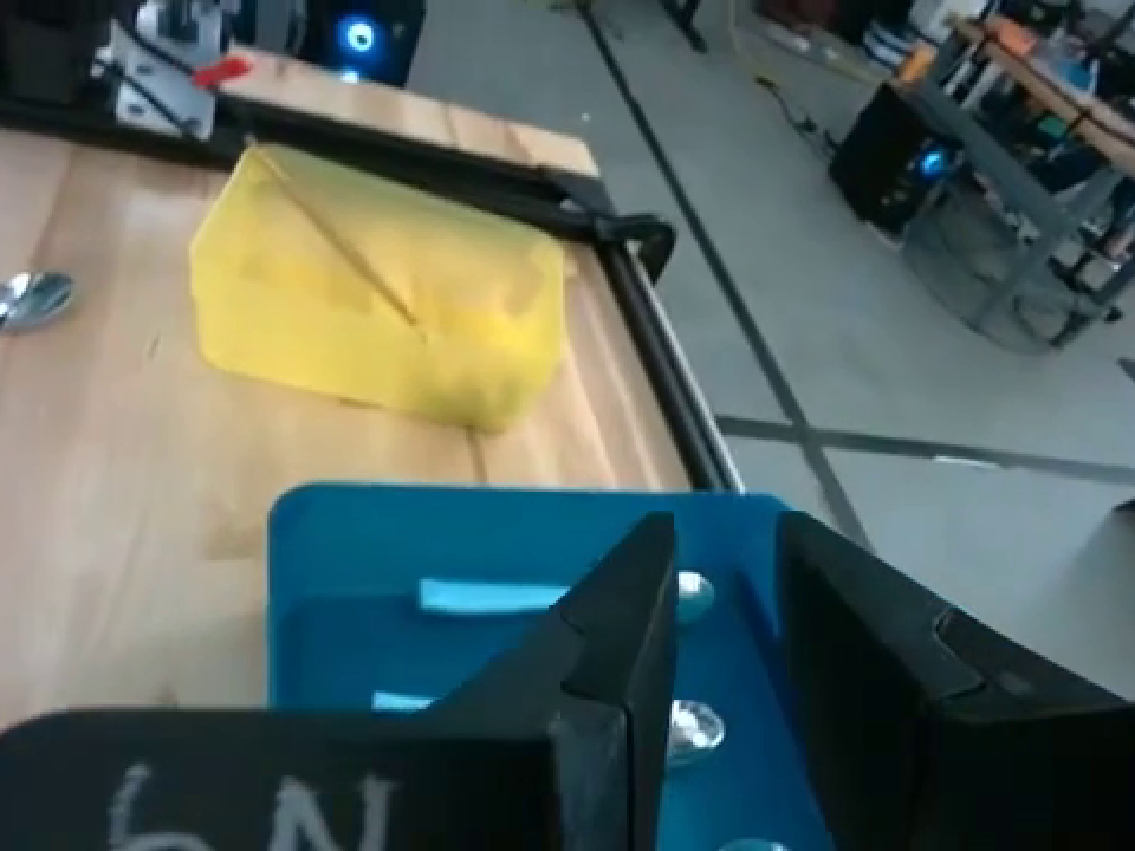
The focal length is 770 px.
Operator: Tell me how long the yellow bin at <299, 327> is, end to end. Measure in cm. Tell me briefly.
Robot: Roughly 18.9 cm.
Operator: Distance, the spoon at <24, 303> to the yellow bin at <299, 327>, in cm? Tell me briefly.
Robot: 12.4 cm or so.
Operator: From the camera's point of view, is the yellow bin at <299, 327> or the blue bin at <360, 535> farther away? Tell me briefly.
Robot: The yellow bin, it's more distant.
